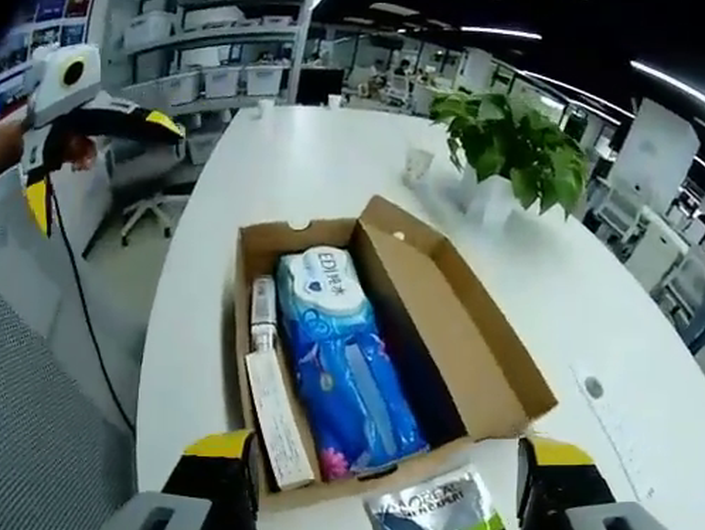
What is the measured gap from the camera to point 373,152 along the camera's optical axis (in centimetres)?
90.3

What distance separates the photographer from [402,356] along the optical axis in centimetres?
27.2

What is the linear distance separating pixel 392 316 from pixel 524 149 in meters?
0.448

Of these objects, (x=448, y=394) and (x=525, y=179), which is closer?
(x=448, y=394)

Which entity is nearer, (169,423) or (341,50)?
(169,423)

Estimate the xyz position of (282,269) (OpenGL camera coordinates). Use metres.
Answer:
(-0.084, -0.005, -0.352)

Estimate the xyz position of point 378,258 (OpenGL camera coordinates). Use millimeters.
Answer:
(29, 7, -328)

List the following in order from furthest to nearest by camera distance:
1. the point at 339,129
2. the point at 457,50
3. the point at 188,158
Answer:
1. the point at 457,50
2. the point at 188,158
3. the point at 339,129

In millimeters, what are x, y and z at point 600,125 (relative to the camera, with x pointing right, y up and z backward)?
(4497, 2858, -3734)

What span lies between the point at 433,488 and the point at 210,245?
0.451 metres

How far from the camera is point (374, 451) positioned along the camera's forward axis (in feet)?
0.631

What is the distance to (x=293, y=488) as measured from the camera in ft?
0.531

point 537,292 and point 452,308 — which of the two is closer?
point 452,308

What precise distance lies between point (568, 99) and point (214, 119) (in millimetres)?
6004

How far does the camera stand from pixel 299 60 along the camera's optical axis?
167.2 cm

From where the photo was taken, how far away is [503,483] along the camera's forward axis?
0.215 m

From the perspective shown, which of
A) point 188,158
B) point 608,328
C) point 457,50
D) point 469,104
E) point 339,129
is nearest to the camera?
point 608,328

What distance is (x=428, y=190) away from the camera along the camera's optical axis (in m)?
0.722

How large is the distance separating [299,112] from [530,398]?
140.7 cm

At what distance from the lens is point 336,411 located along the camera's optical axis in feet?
0.731

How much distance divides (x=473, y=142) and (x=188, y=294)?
0.583 meters

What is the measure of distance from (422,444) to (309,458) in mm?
102

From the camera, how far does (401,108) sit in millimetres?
5000
